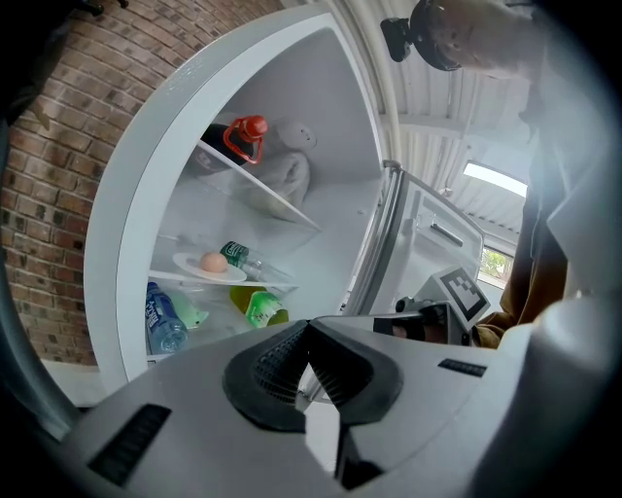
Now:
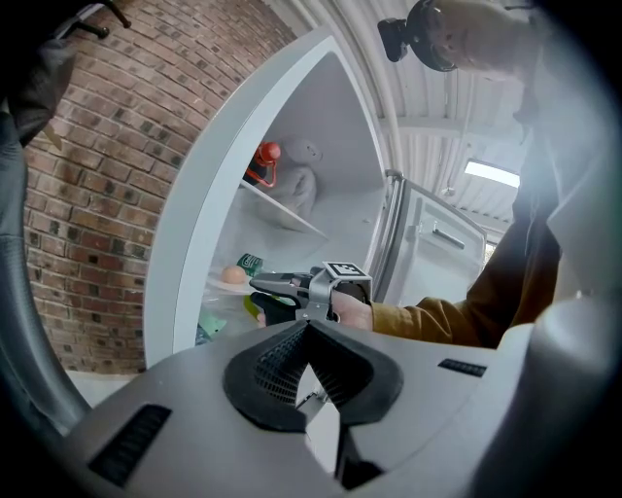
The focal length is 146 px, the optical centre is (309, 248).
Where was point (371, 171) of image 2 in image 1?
[369, 160]
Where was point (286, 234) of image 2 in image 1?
[276, 224]
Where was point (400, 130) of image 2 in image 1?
[401, 127]
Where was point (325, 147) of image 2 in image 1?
[320, 131]
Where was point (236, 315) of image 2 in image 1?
[221, 307]
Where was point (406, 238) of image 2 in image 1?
[402, 232]
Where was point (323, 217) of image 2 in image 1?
[315, 207]
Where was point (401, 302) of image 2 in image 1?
[395, 299]
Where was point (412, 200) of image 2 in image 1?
[410, 193]
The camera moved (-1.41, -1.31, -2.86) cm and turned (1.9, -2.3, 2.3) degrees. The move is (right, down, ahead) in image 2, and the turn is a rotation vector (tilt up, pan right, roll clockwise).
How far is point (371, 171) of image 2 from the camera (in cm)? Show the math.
Same point in image 1: (369, 160)
Lens distortion: too large to triangulate
Depth ≈ 39.5 cm
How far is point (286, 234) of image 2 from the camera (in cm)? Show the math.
Same point in image 1: (276, 224)
Lens distortion: small
Corrected for the turn = (276, 224) rotated by (-1.9, 2.3, -2.3) degrees = (281, 230)
Shift in x = 281 - 286 = -5 px, too small to triangulate
Depth ≈ 62.6 cm
